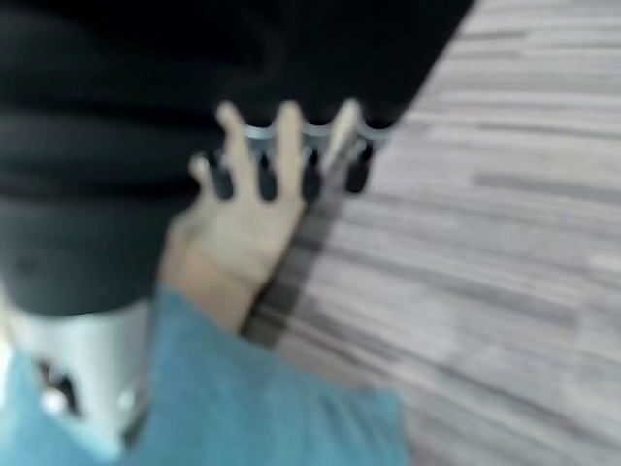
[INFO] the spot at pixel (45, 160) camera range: 6.1 cm
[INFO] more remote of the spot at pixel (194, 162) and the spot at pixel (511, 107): the spot at pixel (511, 107)
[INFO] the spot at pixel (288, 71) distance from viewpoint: 6.6 cm
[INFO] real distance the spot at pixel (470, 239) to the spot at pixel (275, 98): 42.1 cm
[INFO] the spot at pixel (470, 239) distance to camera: 41.8 cm
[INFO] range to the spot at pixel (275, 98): 7.3 cm
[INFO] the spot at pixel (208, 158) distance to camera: 11.8 cm
